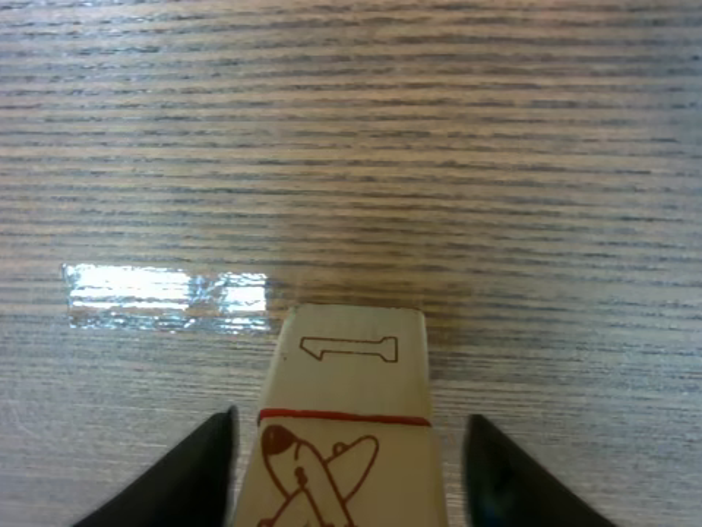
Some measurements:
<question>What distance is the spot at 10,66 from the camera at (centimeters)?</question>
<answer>8.4cm from the camera.</answer>
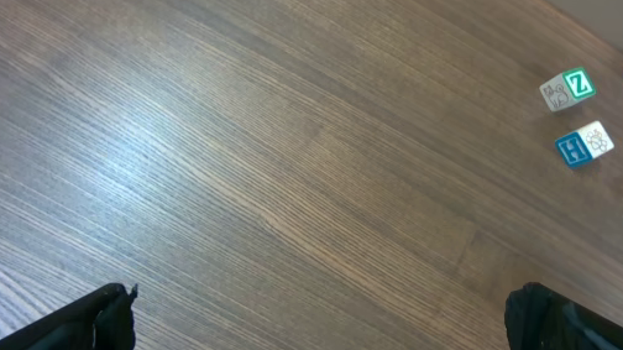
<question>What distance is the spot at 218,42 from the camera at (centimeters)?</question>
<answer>35.6cm from the camera.</answer>
